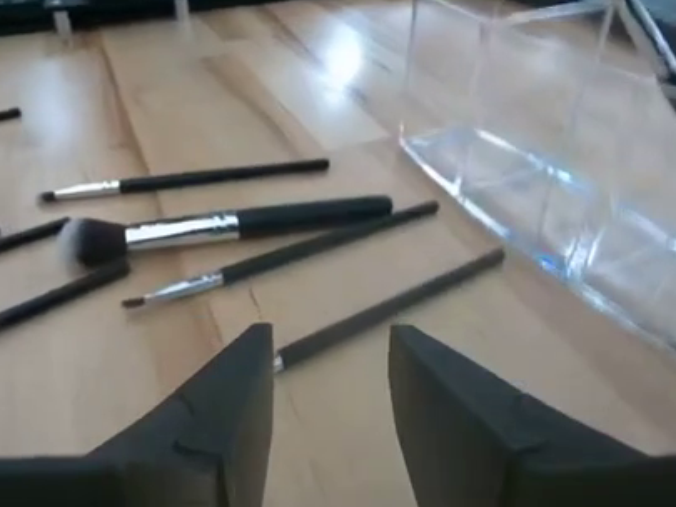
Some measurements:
Between the point at (x=373, y=235) and the point at (x=9, y=364), which is further from where the shot was taken?
Answer:
the point at (x=373, y=235)
Between the point at (x=411, y=449) and the point at (x=24, y=92), which is further from where the shot was taken?
Answer:
the point at (x=24, y=92)
Between the point at (x=244, y=356) and the point at (x=24, y=125), which is further from where the shot was taken?
Answer:
the point at (x=24, y=125)
Guess how far the point at (x=9, y=49) is from the lens.
Answer:
about 422 millimetres
What's the straight distance from the point at (x=373, y=235) over to the point at (x=411, y=449)?
Answer:
about 144 millimetres
The point at (x=9, y=49) and the point at (x=24, y=92): distance?
Answer:
about 111 millimetres
